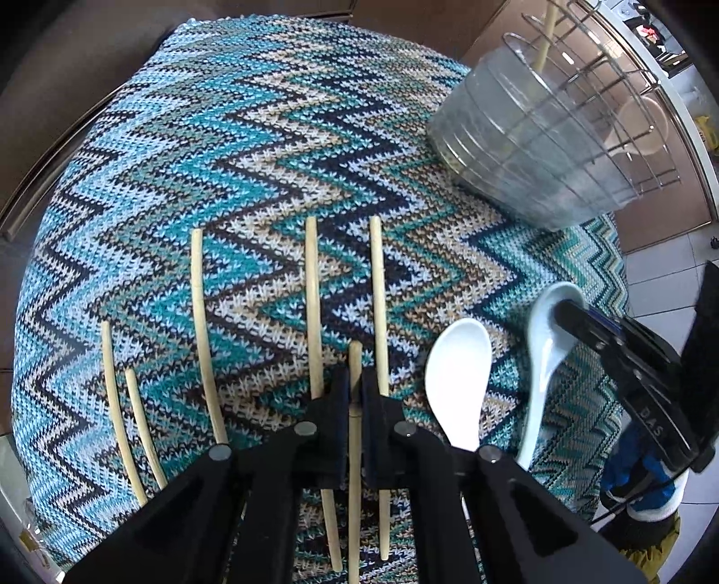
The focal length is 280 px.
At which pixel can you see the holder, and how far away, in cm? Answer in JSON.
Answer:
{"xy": [553, 148], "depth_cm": 10.0}

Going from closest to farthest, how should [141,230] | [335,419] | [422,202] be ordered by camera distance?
[335,419]
[141,230]
[422,202]

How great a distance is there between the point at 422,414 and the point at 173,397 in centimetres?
12.2

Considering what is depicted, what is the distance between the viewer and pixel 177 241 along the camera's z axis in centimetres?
11.2

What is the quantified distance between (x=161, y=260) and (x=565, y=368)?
0.275m

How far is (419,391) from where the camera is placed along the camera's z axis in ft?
0.432

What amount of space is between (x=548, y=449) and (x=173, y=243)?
0.279 metres

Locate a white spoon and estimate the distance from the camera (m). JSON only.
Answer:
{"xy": [456, 378], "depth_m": 0.126}

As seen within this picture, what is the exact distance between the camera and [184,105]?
12.0cm

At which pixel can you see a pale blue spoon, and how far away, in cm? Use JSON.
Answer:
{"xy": [546, 351], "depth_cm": 14.1}

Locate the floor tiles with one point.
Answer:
[656, 265]

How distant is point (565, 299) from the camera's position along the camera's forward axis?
13.3 cm

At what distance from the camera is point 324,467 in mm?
67

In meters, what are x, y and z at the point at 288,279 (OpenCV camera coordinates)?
(-0.031, -0.010, 0.123)

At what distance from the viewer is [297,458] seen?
6.9 centimetres

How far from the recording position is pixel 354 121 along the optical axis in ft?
0.485

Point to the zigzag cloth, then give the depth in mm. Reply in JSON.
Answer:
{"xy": [234, 148], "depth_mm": 125}

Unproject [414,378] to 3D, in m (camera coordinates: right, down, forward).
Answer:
(0.029, 0.038, 0.132)

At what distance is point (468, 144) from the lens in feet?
0.435

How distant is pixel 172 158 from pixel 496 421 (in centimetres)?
24.5

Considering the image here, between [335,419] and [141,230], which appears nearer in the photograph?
[335,419]

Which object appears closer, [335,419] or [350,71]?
[335,419]
